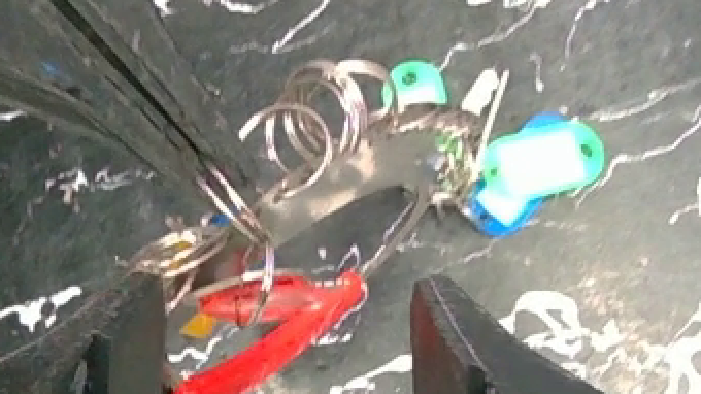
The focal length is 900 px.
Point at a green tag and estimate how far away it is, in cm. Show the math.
Pixel: (543, 161)
Opposite edges: (483, 174), (602, 147)
Size in pixels = √((602 - 483)² + (174 - 147)²) = 122 px
Actual size ≈ 4.3 cm
Distance from the camera = focal length · actual size / size in pixels = 900 · 4.3 / 122 = 31.7 cm
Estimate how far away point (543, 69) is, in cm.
32.3
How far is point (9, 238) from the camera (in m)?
0.35
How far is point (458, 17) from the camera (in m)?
0.33
